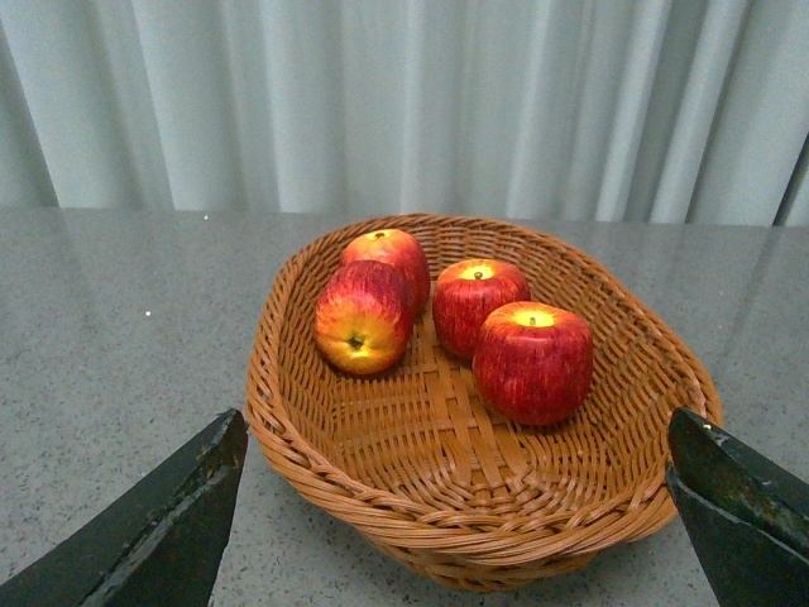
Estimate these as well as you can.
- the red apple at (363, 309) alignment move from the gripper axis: 0.03 meters left, 0.09 meters down
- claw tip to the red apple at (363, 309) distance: 0.21 meters
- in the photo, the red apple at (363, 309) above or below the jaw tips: above
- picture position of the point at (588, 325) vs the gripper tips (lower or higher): higher
